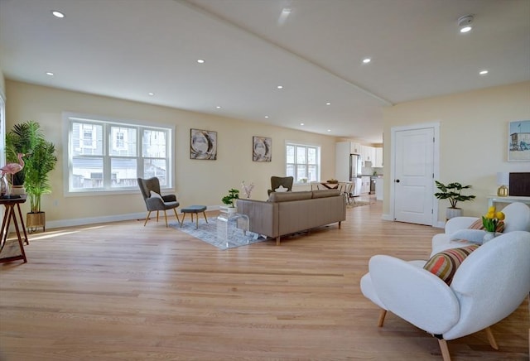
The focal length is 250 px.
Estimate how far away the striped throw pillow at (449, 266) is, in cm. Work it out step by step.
Edge pixels: (478, 244), (447, 285)
Real size ≈ 28.9 cm
Apparent size = √((478 - 447)² + (285 - 244)²) = 51 px
Depth = focal length × real size / apparent size = 250 × 28.9 / 51 = 141.7 cm
